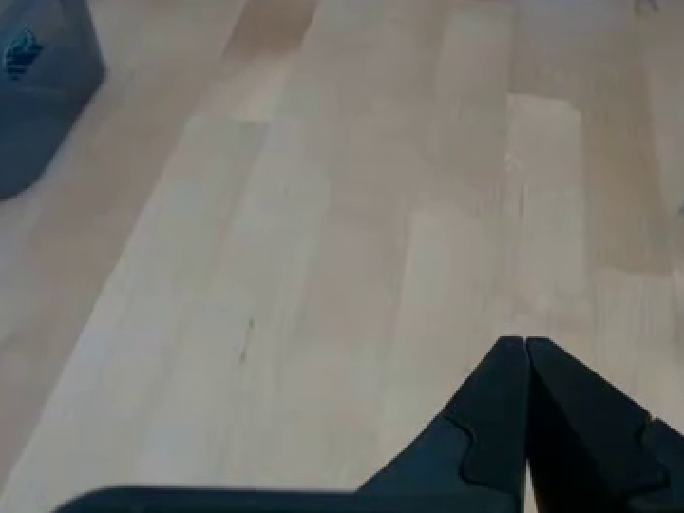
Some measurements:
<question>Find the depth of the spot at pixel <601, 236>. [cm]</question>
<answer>33.5 centimeters</answer>
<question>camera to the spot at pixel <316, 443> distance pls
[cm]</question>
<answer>27.3 centimeters</answer>
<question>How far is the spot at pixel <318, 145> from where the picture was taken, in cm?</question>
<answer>38.4 centimeters</answer>
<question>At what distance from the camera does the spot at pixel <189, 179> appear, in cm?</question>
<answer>36.9 centimeters</answer>
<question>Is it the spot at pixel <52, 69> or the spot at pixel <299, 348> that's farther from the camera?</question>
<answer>the spot at pixel <52, 69></answer>
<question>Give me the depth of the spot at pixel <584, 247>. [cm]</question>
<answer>33.1 centimeters</answer>
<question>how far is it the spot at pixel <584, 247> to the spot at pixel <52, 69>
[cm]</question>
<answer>30.5 centimeters</answer>
